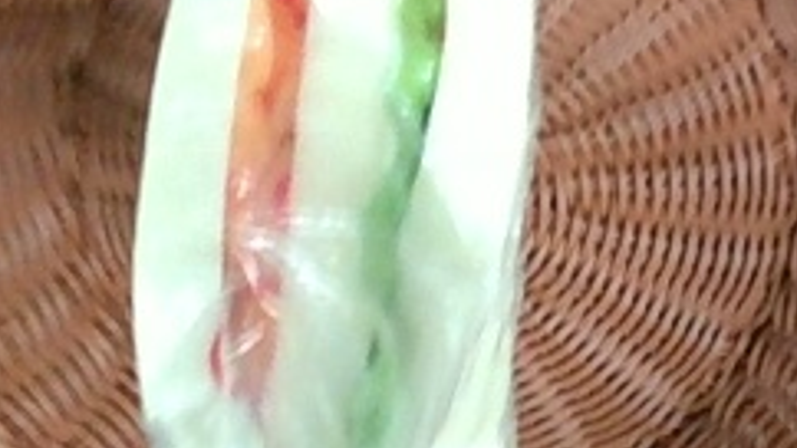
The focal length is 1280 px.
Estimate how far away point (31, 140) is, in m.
0.373
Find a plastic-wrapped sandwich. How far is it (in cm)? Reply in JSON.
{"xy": [337, 146], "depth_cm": 15.3}
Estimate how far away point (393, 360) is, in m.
0.144
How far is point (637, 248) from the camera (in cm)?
38.0
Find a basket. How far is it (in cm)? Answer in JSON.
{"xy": [755, 179], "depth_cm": 37.4}
